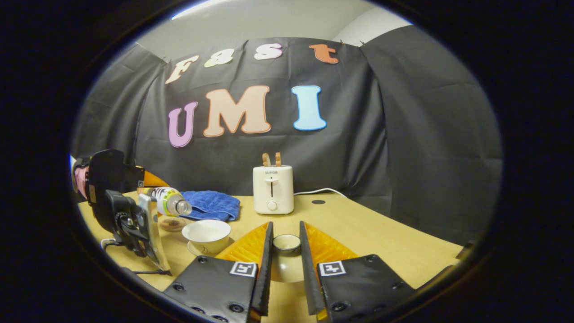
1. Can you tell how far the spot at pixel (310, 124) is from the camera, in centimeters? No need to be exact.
74
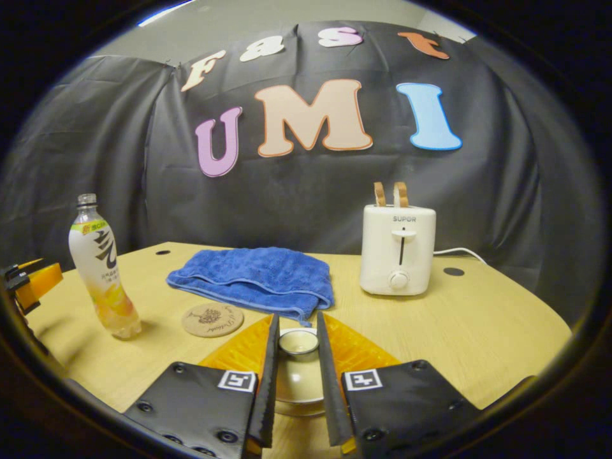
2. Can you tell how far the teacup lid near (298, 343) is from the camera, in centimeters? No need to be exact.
12
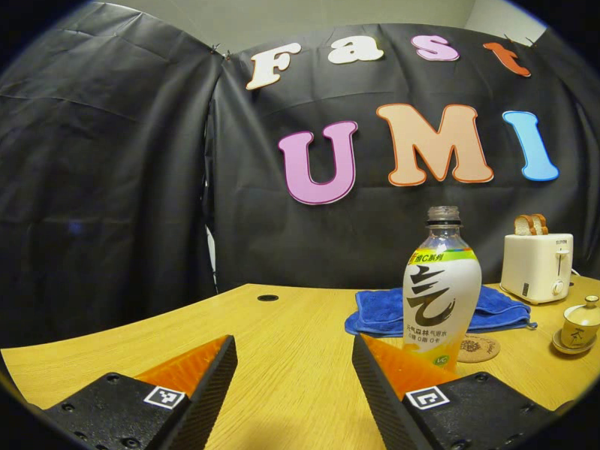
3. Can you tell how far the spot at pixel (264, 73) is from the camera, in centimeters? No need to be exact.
96
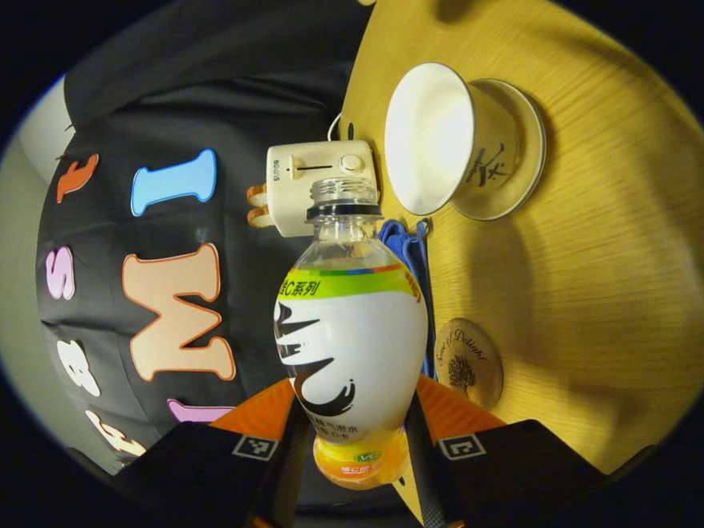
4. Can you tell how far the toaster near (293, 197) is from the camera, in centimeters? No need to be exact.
35
